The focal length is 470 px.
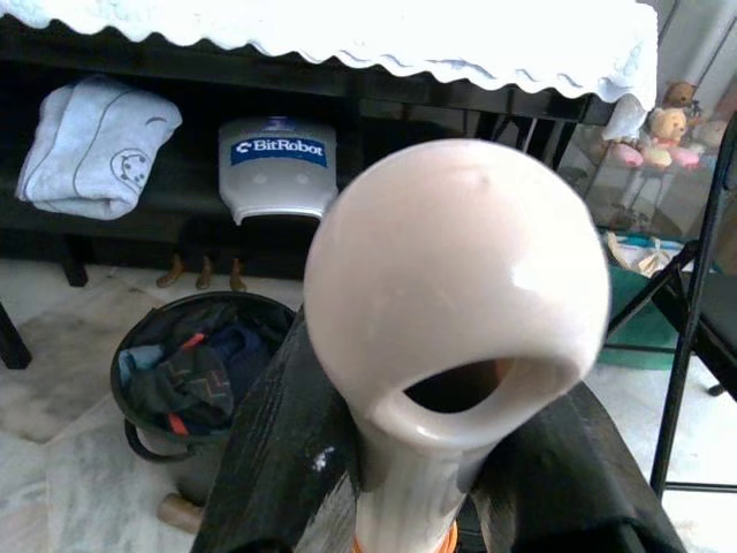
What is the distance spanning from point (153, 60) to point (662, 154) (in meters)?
1.061

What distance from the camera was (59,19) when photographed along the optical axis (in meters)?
0.572

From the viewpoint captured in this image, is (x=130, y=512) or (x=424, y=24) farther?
(x=130, y=512)

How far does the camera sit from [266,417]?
2.37 inches

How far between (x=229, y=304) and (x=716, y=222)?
742 millimetres

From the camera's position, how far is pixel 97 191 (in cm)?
61.5

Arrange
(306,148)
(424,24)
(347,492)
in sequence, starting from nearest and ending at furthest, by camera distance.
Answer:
(347,492) < (424,24) < (306,148)

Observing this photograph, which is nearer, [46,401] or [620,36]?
[620,36]

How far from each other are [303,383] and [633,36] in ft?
2.375

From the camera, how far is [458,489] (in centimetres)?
7.0

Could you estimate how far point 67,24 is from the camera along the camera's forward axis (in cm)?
57.8

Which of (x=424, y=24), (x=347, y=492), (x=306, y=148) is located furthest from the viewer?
(x=306, y=148)

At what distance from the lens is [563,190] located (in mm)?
61

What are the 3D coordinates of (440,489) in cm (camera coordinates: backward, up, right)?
(-6.8, -3.1, 1.0)

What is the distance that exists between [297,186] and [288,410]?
0.633m

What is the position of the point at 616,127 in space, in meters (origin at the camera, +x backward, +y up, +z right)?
(-0.667, 0.214, 0.349)

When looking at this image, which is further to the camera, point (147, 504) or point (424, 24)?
point (147, 504)

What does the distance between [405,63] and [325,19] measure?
0.115m

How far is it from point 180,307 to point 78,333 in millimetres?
422

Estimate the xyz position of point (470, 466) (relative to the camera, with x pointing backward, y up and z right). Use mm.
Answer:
(-63, -25, 13)

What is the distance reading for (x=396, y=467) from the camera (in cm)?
6.4

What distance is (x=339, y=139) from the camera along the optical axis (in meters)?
0.796

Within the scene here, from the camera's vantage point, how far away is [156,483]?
783mm
